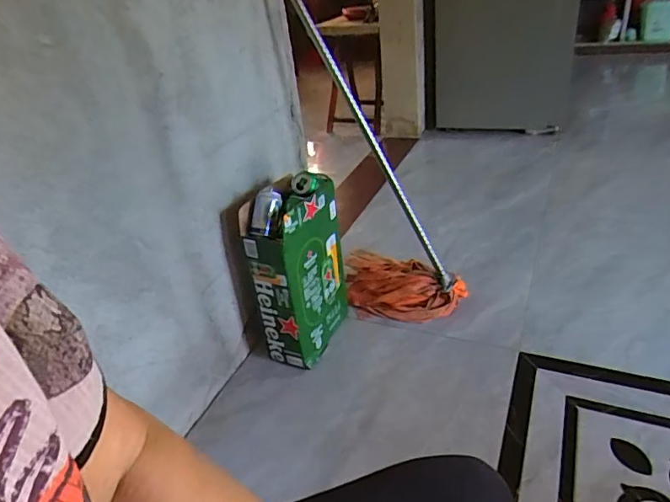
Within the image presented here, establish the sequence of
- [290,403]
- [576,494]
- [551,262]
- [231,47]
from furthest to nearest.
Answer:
[551,262] > [290,403] > [231,47] > [576,494]

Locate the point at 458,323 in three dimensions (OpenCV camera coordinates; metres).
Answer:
(0.362, 0.212, 1.480)

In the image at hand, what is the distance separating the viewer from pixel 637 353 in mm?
1276

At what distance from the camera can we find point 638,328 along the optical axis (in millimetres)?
1350

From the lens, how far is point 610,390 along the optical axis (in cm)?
119.5

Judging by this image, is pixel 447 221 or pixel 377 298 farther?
pixel 447 221

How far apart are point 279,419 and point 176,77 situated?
0.85m

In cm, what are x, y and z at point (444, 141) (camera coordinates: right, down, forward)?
(59.0, -59.3, 270.9)

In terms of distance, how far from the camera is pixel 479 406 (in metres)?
1.23

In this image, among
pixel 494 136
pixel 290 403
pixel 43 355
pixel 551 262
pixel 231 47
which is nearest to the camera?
pixel 43 355

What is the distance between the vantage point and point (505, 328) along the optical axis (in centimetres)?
142.3

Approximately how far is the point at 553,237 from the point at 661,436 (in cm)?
91.2

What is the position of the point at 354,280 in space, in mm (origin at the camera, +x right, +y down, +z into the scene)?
(63, 98, 1649)

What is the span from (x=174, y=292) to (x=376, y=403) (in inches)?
22.39

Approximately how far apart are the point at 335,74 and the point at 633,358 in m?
1.04

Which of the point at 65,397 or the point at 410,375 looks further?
the point at 410,375

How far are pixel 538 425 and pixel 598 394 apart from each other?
0.17 metres

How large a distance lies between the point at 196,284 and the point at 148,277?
15.3cm

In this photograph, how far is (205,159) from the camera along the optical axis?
116.0 cm

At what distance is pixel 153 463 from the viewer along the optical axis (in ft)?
1.07

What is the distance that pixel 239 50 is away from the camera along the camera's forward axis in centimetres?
117.6

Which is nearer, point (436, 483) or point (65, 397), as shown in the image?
point (65, 397)

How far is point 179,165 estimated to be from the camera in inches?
41.38
